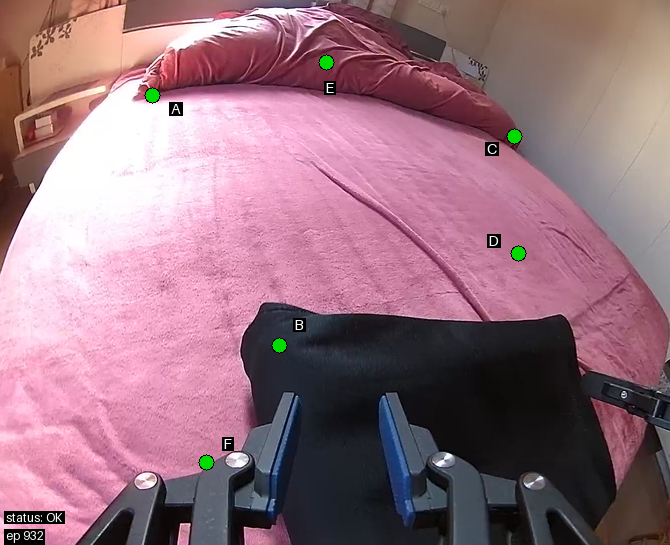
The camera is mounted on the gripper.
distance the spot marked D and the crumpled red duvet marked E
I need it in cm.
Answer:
~81.9 cm
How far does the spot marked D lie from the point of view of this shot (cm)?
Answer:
~44.8 cm
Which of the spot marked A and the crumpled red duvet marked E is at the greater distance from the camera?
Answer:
the crumpled red duvet marked E
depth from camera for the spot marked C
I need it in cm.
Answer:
~127.7 cm
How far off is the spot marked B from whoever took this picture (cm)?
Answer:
~17.7 cm
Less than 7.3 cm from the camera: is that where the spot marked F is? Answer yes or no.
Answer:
no
